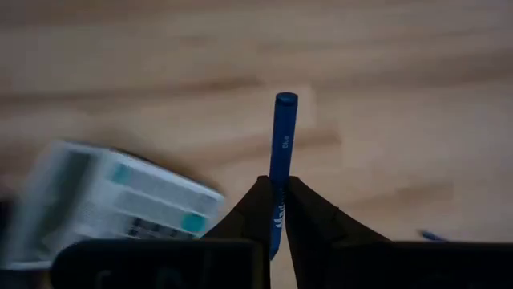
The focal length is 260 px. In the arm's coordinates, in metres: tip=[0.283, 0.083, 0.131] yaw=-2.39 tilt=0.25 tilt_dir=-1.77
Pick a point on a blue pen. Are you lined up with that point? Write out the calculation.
Blue pen: at (280, 152)
Where the gripper would land: (239, 136)
Gap right in the image: about -0.005 m, ignoring height (the point only appears right of the landing spot because of the viewpoint)
Gap up in the image: about 0.020 m, ignoring height (the point only appears below the landing spot because of the viewpoint)
Image right, in the arm's axes = (cos(yaw), sin(yaw)) = (cos(-2.39), sin(-2.39)) = (-0.731, -0.683)
Image up, in the arm's axes = (-sin(yaw), cos(yaw)) = (0.683, -0.731)
Move = gap right * image right + gap up * image up = -0.005 * (-0.731, -0.683) + 0.020 * (0.683, -0.731) = (0.017, -0.011) m
Goal = tip + move = (0.283, 0.083) + (0.017, -0.011) = (0.300, 0.072) m
Distance to move = sqrt(0.017^2 + (-0.011)^2) = 0.02025 m
Lined up (within 0.02 m)? 0.02025 >= 0.02, so no
